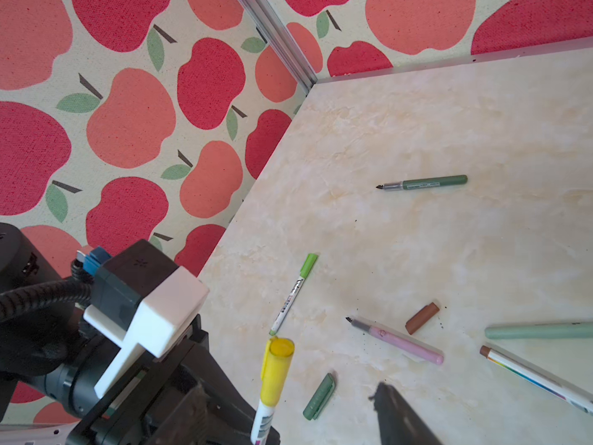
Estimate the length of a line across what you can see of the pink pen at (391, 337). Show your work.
Actual span ≈ 12.0 cm
Edges: (346, 317), (443, 361)
Apparent span = √((443 − 346)² + (361 − 317)²) = 107 px
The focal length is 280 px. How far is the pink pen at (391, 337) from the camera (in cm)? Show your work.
Distance = focal length × actual span / apparent span = 280 × 12.0 / 107 = 31.4 cm
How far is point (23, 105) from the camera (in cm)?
47.1
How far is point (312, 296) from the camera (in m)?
0.439
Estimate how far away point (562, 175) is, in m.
0.298
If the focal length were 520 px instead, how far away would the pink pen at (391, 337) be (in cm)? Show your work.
Distance = focal length × actual span / apparent span = 520 × 12.0 / 107 = 58.3 cm
